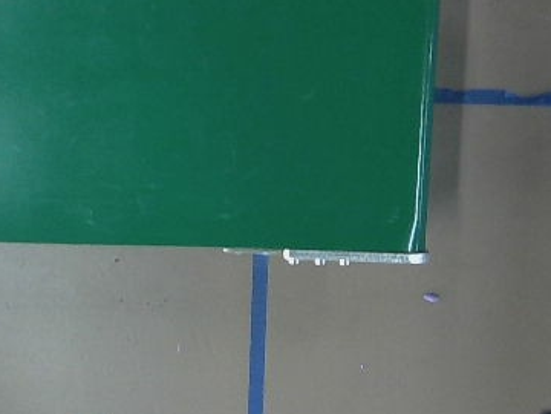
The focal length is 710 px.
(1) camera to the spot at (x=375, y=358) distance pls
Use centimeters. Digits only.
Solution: 48.2
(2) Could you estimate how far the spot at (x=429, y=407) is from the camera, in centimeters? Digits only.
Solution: 49.1
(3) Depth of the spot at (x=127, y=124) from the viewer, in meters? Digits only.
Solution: 0.376
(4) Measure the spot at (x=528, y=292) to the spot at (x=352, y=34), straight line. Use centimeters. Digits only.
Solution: 22.3
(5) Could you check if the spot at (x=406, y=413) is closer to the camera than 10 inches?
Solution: no
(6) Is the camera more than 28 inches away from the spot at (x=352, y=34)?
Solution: no
